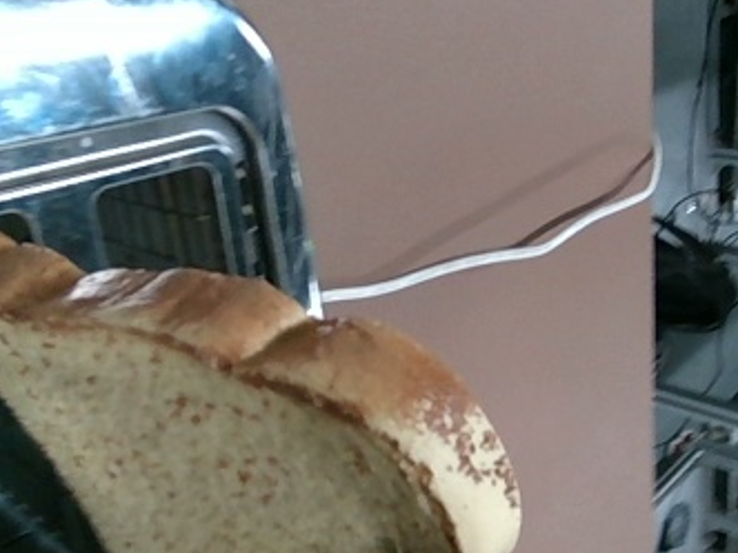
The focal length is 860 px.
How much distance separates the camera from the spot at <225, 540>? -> 182 millimetres.
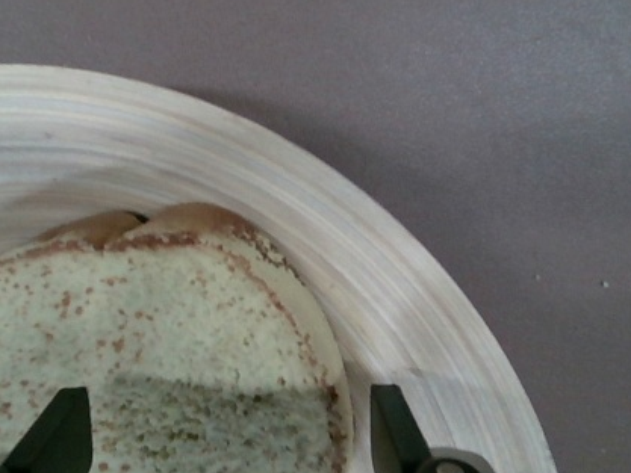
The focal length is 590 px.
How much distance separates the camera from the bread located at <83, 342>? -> 153 millimetres.
